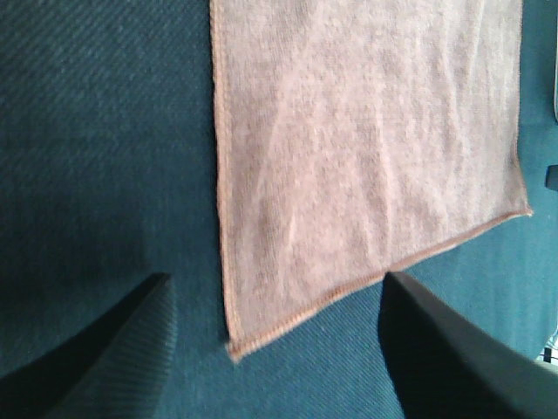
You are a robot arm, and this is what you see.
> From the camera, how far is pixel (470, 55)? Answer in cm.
Roughly 30.0 cm from the viewpoint.
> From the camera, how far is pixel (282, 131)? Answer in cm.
Roughly 17.5 cm from the viewpoint.
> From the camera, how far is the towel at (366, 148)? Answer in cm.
Roughly 22.1 cm from the viewpoint.
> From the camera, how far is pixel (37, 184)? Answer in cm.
Roughly 11.3 cm from the viewpoint.
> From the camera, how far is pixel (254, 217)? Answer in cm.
Roughly 16.8 cm from the viewpoint.
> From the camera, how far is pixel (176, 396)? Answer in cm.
Roughly 15.0 cm from the viewpoint.
